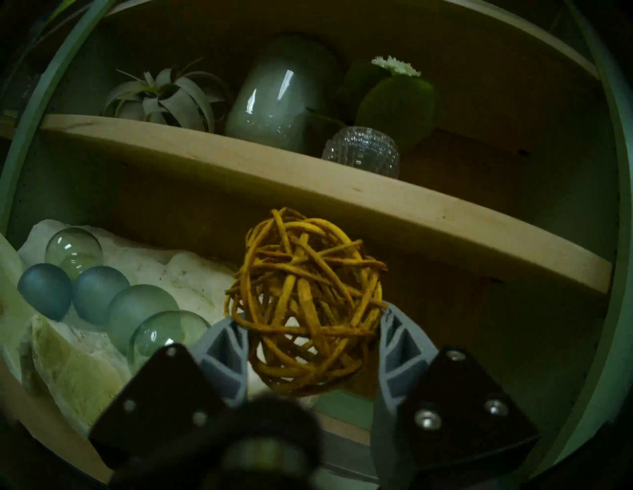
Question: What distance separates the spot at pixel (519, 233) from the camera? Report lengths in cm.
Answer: 16.7

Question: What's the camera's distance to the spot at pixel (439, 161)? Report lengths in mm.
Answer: 445

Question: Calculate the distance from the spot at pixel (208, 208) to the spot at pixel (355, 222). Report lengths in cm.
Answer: 36.5

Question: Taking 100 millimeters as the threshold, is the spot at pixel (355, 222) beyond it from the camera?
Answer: Yes.

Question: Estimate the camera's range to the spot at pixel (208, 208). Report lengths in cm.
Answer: 51.7

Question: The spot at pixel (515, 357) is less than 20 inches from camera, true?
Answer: Yes.

